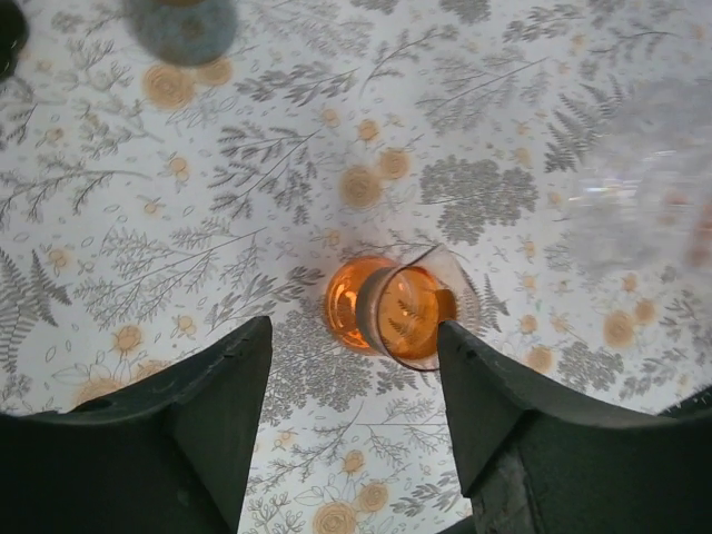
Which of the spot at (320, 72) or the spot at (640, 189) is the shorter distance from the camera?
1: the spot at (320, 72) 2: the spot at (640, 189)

1

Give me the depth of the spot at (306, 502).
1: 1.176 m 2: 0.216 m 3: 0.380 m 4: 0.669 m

3

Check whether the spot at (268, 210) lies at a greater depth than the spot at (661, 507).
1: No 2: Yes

2

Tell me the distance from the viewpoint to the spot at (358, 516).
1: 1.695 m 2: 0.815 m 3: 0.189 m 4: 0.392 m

4

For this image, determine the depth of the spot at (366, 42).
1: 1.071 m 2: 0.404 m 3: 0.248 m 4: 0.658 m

2

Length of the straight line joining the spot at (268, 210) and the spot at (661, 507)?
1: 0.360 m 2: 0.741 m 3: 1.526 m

1

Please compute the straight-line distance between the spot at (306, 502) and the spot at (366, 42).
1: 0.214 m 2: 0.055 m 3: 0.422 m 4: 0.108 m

3

